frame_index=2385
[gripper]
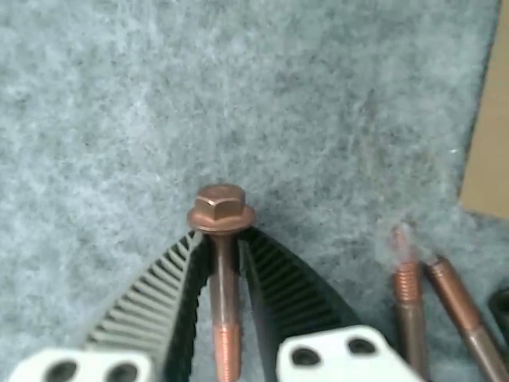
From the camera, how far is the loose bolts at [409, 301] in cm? roughly 12.3 cm
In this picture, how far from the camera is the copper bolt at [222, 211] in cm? roughly 10.7 cm
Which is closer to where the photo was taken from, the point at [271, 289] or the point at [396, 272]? the point at [271, 289]
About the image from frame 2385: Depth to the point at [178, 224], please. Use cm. roughly 12.2 cm
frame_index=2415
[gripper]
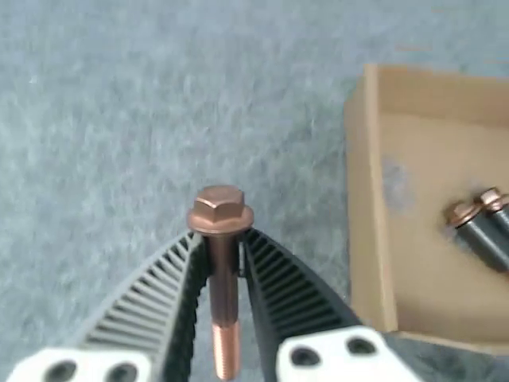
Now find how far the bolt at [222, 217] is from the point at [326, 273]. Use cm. roughly 10.3 cm
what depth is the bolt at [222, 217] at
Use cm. roughly 10.7 cm
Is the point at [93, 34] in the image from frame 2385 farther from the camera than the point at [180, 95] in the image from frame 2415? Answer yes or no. no
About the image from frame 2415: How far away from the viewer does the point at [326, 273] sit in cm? roughly 19.1 cm
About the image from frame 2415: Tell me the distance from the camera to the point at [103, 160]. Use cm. roughly 20.7 cm
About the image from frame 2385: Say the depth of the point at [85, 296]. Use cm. roughly 12.7 cm
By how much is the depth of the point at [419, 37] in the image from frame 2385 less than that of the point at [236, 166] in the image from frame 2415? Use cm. 9.7 cm
